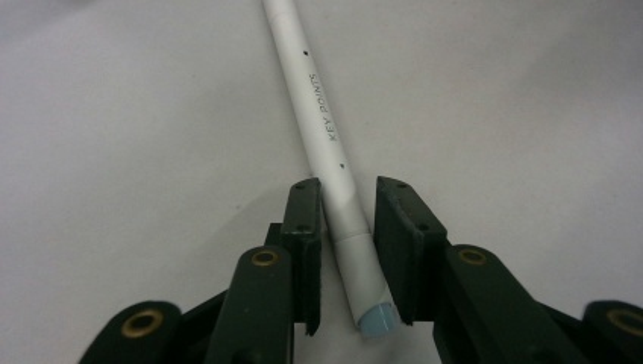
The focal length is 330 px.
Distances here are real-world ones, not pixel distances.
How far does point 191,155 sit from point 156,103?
0.028m

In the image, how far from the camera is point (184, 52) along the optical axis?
13.7 cm

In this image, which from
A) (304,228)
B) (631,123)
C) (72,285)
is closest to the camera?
(304,228)

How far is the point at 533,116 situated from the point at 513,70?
0.023m

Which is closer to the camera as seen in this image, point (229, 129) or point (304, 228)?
point (304, 228)

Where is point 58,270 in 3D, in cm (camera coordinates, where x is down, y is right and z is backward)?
(2.8, -8.4, -10.5)

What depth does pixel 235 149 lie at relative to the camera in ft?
0.399

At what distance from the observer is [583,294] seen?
10.7 centimetres

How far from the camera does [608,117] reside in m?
0.132

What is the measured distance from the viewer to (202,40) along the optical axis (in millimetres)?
139

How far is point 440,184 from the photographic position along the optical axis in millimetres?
119

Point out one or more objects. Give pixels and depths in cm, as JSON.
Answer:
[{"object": "white pen", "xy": [322, 120], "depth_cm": 11.5}]

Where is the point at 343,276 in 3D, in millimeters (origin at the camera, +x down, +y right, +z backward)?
(26, 6, -90)

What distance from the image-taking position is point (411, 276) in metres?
0.072

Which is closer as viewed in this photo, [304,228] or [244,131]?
[304,228]

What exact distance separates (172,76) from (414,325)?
12.8 cm

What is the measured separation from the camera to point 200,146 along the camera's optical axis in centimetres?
12.2

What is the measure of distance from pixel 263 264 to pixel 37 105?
12.4cm
